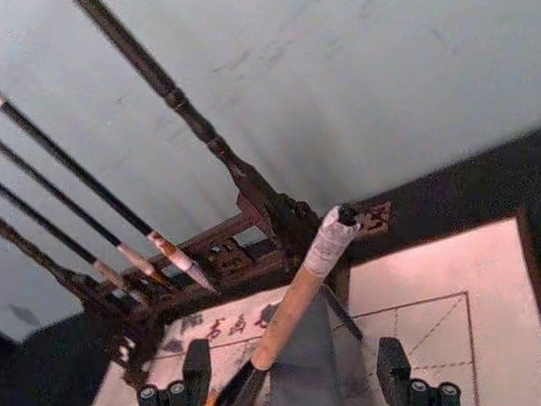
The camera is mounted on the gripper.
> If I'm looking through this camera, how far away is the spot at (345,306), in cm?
Approximately 33.9 cm.
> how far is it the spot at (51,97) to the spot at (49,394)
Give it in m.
Approximately 0.436 m.
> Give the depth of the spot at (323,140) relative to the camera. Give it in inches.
Approximately 15.9 in.
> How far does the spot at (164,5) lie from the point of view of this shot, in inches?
Approximately 13.8 in.
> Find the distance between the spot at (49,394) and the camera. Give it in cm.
Approximately 61.3 cm.
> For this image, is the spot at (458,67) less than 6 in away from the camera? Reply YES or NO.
NO.
